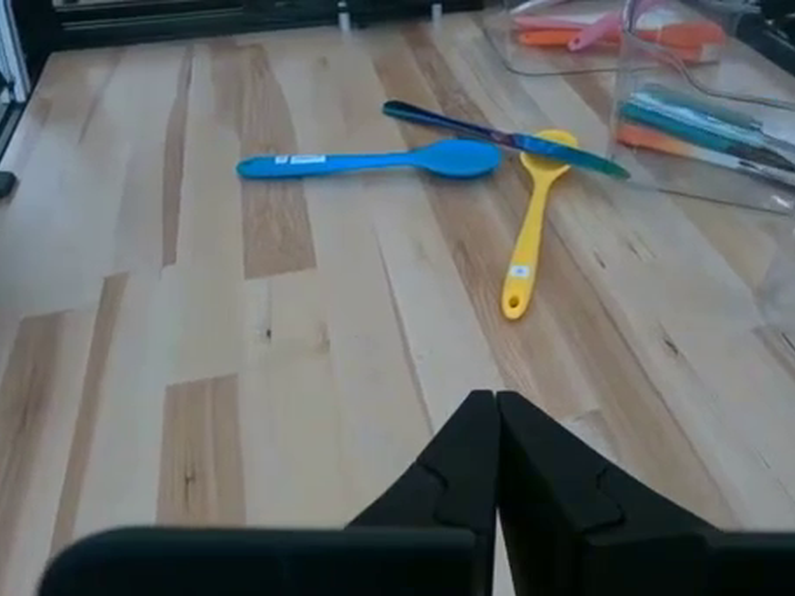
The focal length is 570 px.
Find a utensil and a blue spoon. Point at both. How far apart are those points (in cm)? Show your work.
Utensil: at (400, 110), depth ≈ 49.8 cm
Blue spoon: at (455, 158), depth ≈ 43.8 cm
Offset in the image plane ≈ 7.4 cm
Depth offset = 49.8 - 43.8 = 6.0 cm
Distance = √(offset in the image plane² + depth offset²) = √(7.4² + 6.0²) = 9.5 cm
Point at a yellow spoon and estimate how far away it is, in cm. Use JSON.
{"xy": [544, 168], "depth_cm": 42.9}
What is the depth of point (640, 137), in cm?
47.7
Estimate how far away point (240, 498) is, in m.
0.26
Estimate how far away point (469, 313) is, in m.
0.34
